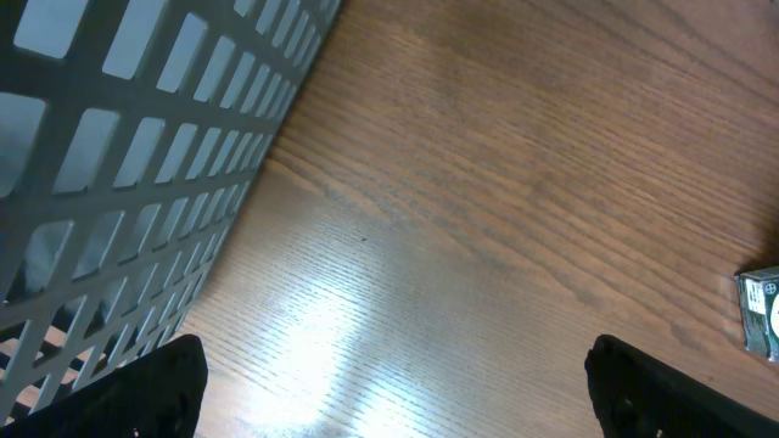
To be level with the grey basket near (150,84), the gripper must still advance 5.9 centimeters.
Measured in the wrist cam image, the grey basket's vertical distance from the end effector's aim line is 5.6 centimeters up.
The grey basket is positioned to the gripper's left.
